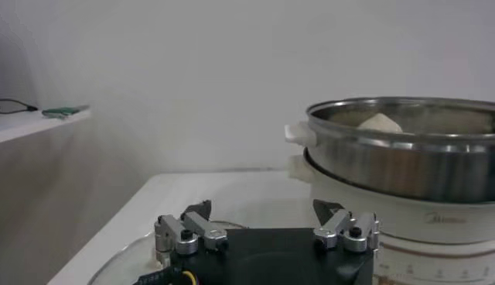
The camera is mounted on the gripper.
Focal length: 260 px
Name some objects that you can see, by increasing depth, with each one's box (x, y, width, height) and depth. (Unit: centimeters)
1. metal steamer pot: [285, 98, 210, 105]; 24.9 cm
2. white electric cooker: [288, 156, 207, 129]; 28.9 cm
3. green object: [42, 105, 47, 14]; 54.0 cm

